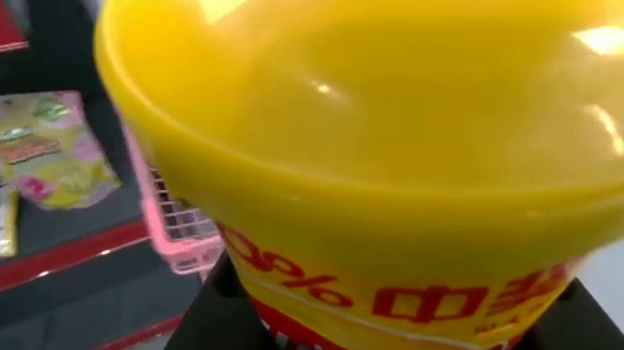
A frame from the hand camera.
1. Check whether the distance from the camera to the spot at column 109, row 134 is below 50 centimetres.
no
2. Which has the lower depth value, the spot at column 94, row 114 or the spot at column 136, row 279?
the spot at column 94, row 114
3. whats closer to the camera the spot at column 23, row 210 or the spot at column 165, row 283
the spot at column 23, row 210
